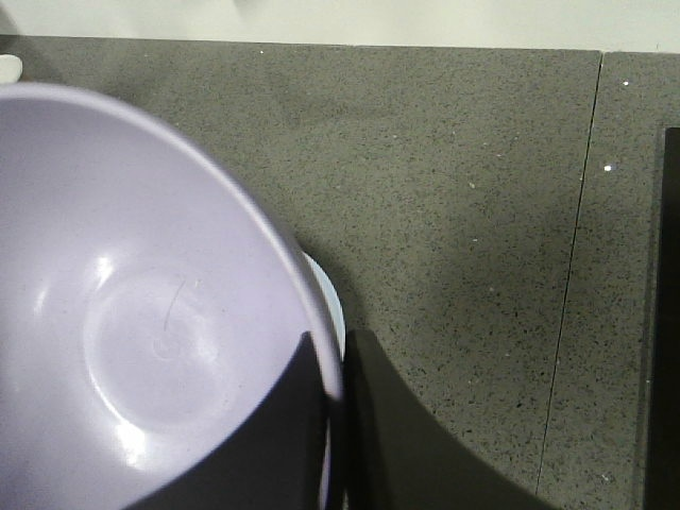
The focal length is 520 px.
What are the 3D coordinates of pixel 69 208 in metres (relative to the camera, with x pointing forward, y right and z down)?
(0.147, -0.076, -0.008)

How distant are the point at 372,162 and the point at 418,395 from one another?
237mm

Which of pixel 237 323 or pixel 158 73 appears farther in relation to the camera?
pixel 158 73

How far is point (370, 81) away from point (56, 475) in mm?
515

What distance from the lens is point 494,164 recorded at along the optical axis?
486mm

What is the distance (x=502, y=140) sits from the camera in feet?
1.64

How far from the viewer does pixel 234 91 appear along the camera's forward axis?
63.9 cm

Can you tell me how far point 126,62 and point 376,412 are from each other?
767 millimetres

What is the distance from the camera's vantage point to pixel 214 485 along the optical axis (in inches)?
2.44

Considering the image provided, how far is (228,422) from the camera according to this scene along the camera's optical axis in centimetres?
14.9

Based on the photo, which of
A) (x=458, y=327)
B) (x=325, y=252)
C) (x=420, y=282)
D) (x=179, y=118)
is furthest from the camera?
(x=179, y=118)

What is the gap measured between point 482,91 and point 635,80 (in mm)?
138

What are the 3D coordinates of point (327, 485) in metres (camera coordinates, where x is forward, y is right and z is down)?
(0.095, -0.003, 0.045)

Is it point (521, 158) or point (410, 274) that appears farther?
point (521, 158)

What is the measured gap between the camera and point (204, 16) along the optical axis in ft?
2.24

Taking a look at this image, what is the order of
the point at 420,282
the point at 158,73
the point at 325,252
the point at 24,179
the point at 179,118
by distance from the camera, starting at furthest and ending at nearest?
1. the point at 158,73
2. the point at 179,118
3. the point at 325,252
4. the point at 420,282
5. the point at 24,179

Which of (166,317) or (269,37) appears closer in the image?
(166,317)

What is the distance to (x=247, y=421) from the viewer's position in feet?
0.26

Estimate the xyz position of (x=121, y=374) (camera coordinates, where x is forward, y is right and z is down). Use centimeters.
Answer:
(15.9, -6.6, 4.1)

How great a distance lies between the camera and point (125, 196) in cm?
14.2

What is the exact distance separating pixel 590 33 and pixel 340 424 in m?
0.54

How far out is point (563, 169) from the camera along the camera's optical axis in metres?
0.47

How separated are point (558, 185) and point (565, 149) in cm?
4.2
